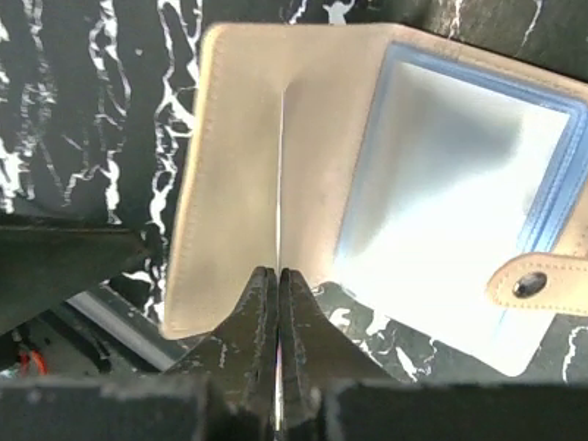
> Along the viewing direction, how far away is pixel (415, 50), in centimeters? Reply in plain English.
Pixel (415, 50) sits 18.3 cm from the camera.
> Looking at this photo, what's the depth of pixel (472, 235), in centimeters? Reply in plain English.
The camera sees pixel (472, 235) at a depth of 18.9 cm.
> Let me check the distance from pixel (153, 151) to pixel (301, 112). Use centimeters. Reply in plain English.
Taking depth into account, pixel (153, 151) and pixel (301, 112) are 13.0 cm apart.
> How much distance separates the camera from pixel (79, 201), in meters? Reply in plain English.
The depth of pixel (79, 201) is 0.324 m.
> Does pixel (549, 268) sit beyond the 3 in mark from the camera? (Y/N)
Y.
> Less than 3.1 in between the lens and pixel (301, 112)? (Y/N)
N.
